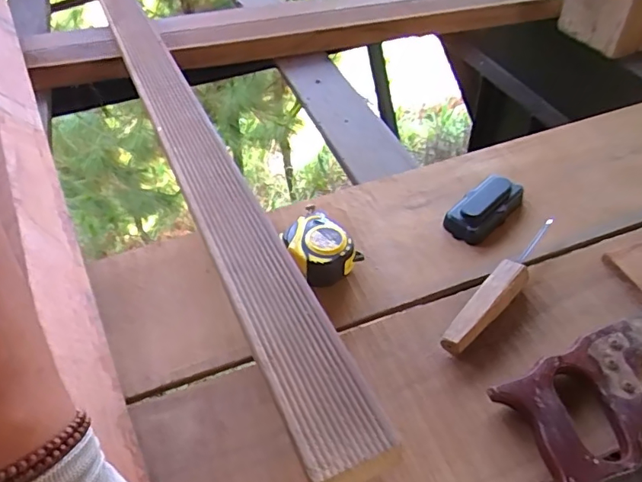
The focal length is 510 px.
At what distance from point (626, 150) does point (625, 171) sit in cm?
3.6

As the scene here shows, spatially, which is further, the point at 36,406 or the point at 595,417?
the point at 595,417

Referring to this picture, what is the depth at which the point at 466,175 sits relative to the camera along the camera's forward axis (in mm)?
671

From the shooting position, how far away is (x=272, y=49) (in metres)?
0.947

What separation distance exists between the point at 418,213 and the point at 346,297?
0.159 metres

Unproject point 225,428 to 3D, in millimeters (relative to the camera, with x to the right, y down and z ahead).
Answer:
(-84, 164, 447)

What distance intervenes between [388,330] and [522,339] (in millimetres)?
130

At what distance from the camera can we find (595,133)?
741mm

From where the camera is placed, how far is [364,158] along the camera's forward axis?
28.78 inches

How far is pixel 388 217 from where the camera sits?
0.624 m

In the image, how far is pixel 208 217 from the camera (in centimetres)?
51.3

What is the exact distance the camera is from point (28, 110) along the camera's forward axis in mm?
705

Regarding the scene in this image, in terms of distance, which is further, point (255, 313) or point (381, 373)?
point (381, 373)

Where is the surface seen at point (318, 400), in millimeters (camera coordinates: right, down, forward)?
(-2, 117, 373)

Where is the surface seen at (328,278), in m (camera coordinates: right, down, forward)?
(0.008, 0.039, 0.527)

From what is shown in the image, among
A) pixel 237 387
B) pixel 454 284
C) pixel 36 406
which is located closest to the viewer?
pixel 36 406

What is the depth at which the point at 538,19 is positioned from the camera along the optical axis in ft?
3.558

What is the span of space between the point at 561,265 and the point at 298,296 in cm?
31.0

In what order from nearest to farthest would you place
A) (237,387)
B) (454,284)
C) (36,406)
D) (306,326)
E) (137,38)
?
(36,406)
(306,326)
(237,387)
(454,284)
(137,38)

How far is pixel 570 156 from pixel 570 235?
0.527ft

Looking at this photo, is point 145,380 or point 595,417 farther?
point 145,380

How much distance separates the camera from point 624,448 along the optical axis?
0.406m

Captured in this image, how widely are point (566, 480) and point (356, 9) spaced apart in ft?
2.857
